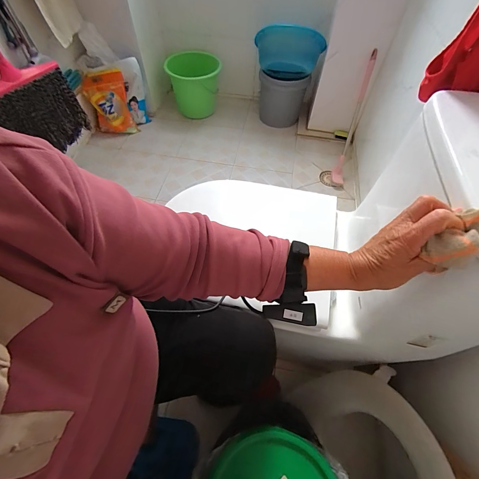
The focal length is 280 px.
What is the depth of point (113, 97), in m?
1.45
